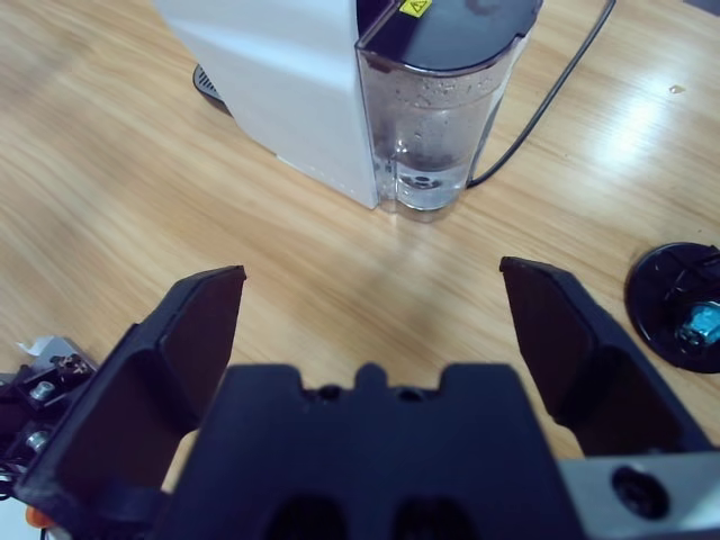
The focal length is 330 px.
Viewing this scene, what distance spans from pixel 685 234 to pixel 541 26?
276 mm

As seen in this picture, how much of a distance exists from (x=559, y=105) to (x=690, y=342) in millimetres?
253

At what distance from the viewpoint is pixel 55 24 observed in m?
0.47

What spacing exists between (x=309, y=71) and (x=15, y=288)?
39.6 cm

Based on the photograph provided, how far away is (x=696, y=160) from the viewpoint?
0.31 metres

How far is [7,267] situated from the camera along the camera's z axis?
1.165ft

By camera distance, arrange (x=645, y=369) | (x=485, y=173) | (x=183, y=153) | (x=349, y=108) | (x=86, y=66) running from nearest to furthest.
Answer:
1. (x=645, y=369)
2. (x=349, y=108)
3. (x=485, y=173)
4. (x=183, y=153)
5. (x=86, y=66)

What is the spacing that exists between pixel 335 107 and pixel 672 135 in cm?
34.0

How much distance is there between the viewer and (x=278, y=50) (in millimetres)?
201

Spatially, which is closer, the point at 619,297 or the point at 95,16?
the point at 619,297

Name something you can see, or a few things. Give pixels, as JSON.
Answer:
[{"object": "black cable", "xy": [551, 91]}]

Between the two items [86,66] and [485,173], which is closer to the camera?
[485,173]

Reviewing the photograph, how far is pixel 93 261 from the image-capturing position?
34.5cm

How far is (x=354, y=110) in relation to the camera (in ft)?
0.68

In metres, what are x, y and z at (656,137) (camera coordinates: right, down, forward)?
(0.283, -0.146, 0.323)

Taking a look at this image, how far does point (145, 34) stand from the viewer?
434 mm

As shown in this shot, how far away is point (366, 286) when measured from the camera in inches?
12.22

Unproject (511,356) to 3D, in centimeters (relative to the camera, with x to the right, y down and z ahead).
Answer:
(11.9, 5.9, 28.1)
